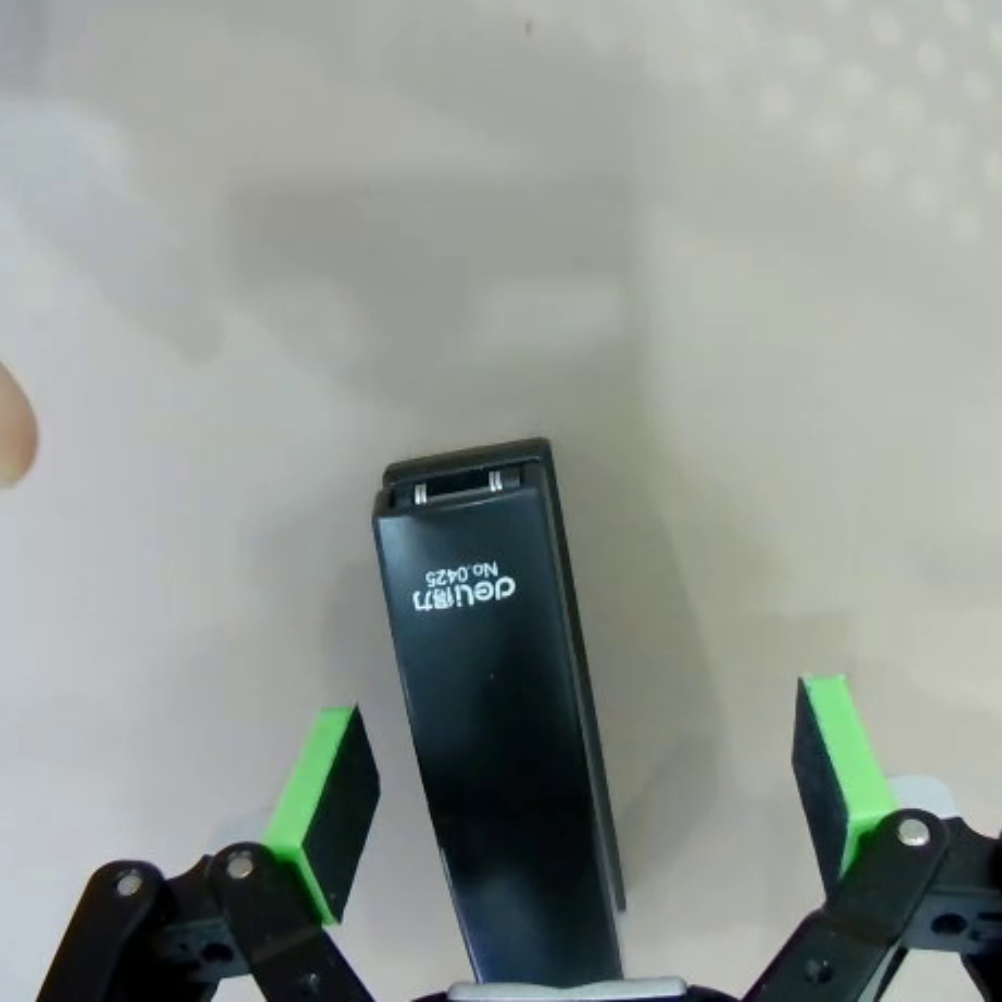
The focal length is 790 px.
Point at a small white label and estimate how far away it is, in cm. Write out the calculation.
Pixel: (472, 583)
Endpoints: (414, 595), (510, 577)
Span in the image = √((510 - 414)² + (595 - 577)²) = 98 px
True span ≈ 1.5 cm
Distance from the camera = focal length × true span / span in the image = 790 × 1.5 / 98 = 12.1 cm
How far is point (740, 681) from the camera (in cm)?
16.7
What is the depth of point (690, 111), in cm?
13.6
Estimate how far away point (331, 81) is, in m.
0.14
